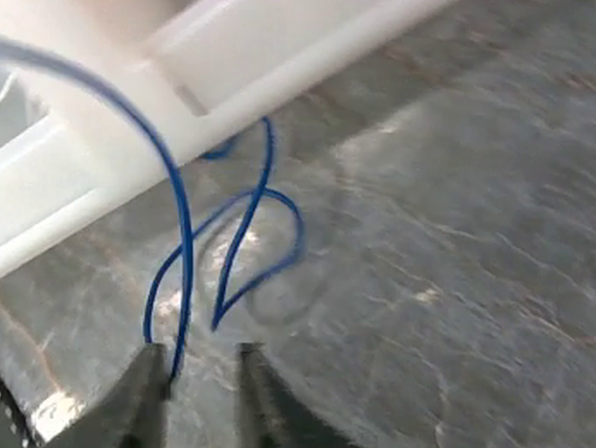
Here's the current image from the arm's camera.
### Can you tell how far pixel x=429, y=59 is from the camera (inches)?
6.7 in.

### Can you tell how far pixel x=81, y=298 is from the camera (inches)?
7.9 in.

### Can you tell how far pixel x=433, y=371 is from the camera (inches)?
6.6 in.

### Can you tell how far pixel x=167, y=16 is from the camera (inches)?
6.7 in.

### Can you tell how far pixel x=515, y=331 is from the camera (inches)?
6.4 in.

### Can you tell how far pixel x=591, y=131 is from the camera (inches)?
6.3 in.

